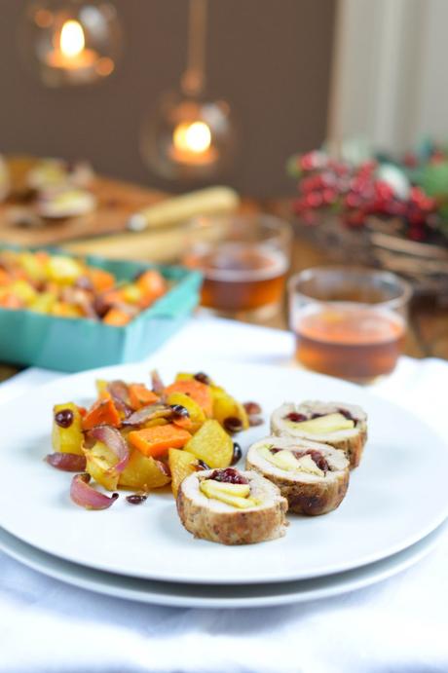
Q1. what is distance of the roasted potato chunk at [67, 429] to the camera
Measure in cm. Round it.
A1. Estimated at 89 cm.

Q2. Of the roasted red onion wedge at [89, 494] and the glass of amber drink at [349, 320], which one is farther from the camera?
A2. It's the glass of amber drink.

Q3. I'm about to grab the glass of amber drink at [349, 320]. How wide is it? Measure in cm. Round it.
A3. Best guess: 9 cm.

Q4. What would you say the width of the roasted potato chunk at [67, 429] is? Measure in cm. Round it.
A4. I'd say 2 cm.

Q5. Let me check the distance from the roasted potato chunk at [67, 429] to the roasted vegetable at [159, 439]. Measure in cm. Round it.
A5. Roughly 6 cm.

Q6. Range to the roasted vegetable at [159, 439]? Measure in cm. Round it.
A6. About 88 cm.

